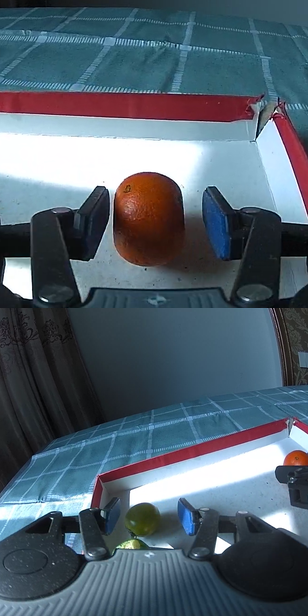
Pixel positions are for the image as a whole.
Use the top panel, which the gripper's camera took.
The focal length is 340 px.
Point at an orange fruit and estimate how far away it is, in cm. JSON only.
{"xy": [148, 217], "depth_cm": 12.1}
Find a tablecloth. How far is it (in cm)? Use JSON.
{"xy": [115, 56], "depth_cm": 36.5}
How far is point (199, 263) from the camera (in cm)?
16.0
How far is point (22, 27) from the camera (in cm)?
45.2
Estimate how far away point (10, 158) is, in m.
0.217
